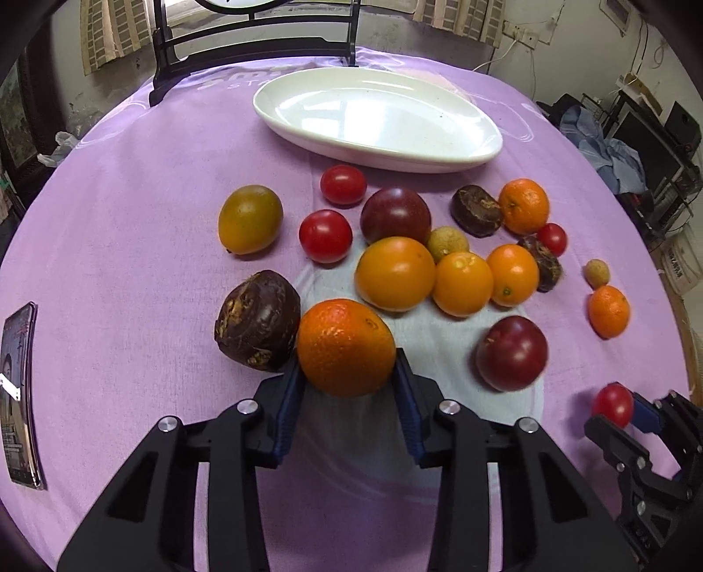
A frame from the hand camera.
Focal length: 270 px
**Destination is the white oval dish at pixel (372, 118). Moving the tomato at pixel (325, 231) there: closer to the camera or farther from the camera?**
Farther.

**Ignoring horizontal offset, is the tomato at pixel (325, 231) down or up from the large orange at pixel (345, 344) in the frame?**
Up.

**Is the large orange at pixel (345, 344) less than 2.1 centimeters wide from edge to edge?**
No.

**For the large orange at pixel (345, 344) to reach the white oval dish at pixel (372, 118), which depth direction relative to the camera is needed: farther or closer?**
Farther.

**Tell me if the tomato at pixel (325, 231) is up or down from the white oval dish at pixel (372, 118) in this photo.**
Down.

